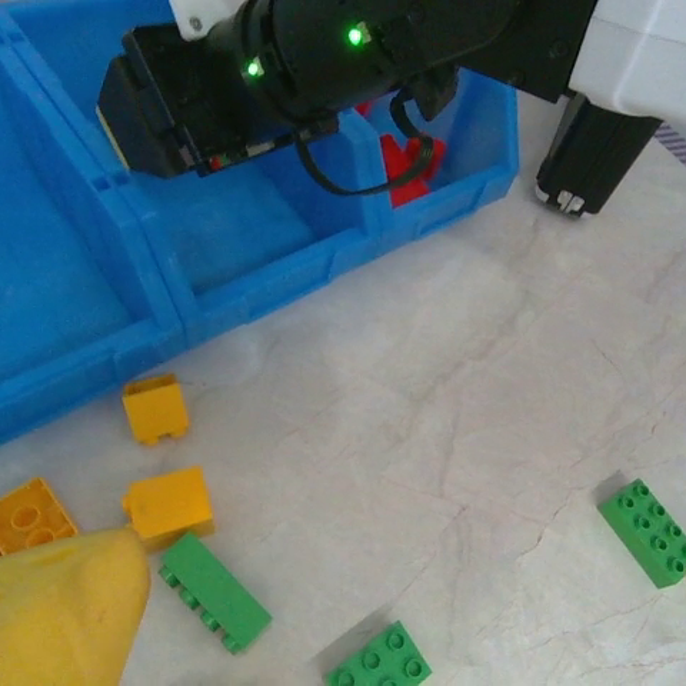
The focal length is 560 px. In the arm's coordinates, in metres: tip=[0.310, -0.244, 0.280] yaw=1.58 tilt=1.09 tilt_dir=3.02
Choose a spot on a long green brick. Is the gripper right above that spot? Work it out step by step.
Long green brick: pixel (389, 660)
Where the gripper would land: (300, 683)
Error right in the image ≈ 0.044 m
Error up in the image ≈ 0.009 m
Image right, in the arm's axes = (cos(yaw), sin(yaw)) = (cos(1.58), sin(1.58)) = (-0.009, 1.000)
Image up, in the arm's axes = (-sin(yaw), cos(yaw)) = (-1.000, -0.009)
Move = error right × image right + error up × image up = 0.044 × (-0.009, 1.000) + 0.009 × (-1.000, -0.009) = (-0.009, 0.044) m
Goal = tip + move = (0.310, -0.244) + (-0.009, 0.044) = (0.301, -0.200) m
Length of the move = √((-0.009)² + 0.044²) = 0.045 m
Lined up (within 0.02 m)? 0.045 ≥ 0.02, so no
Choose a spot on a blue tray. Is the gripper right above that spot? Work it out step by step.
Blue tray: pixel (46, 335)
Where the gripper would land: (300, 683)
Error right in the image ≈ -0.184 m
Error up in the image ≈ 0.190 m
Image right, in the arm's axes = (cos(yaw), sin(yaw)) = (cos(1.58), sin(1.58)) = (-0.009, 1.000)
Image up, in the arm's axes = (-sin(yaw), cos(yaw)) = (-1.000, -0.009)
Move = error right × image right + error up × image up = -0.184 × (-0.009, 1.000) + 0.190 × (-1.000, -0.009) = (-0.188, -0.186) m
Goal = tip + move = (0.310, -0.244) + (-0.188, -0.186) = (0.122, -0.430) m
Length of the move = √((-0.188)² + (-0.186)²) = 0.264 m
Lined up (within 0.02 m)? 0.264 ≥ 0.02, so no
